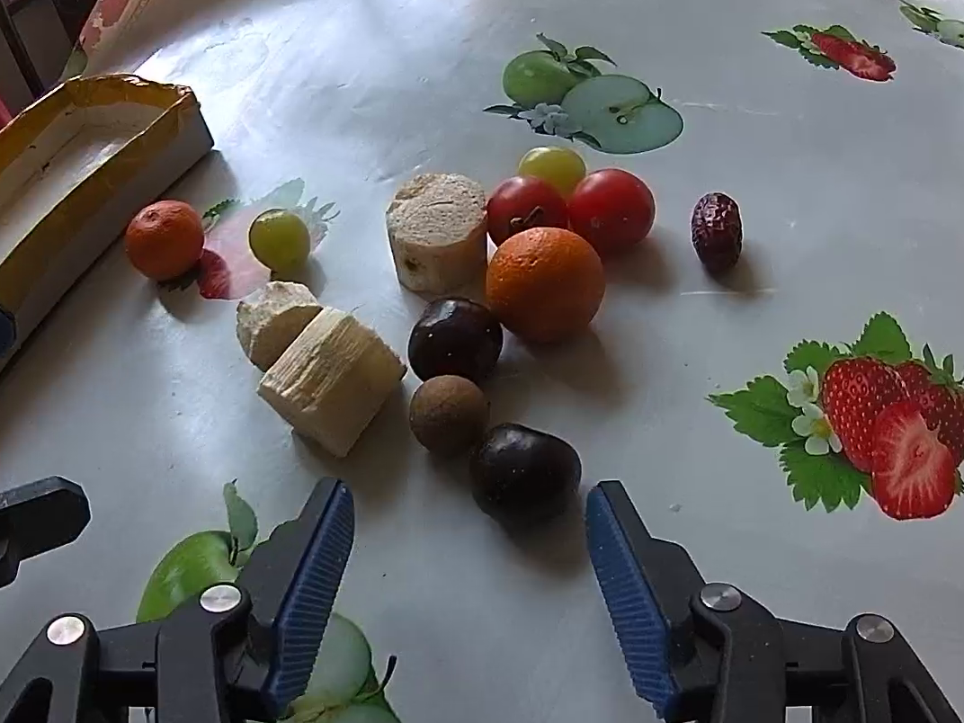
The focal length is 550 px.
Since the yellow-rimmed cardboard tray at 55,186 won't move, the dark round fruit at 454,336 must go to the left in the image to meet it.
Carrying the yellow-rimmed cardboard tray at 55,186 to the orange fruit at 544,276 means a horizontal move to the right in the frame.
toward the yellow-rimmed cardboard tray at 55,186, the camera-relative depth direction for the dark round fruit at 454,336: farther
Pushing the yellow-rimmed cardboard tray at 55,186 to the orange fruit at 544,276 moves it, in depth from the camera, closer
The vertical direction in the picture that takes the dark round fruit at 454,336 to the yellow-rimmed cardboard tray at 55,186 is up.
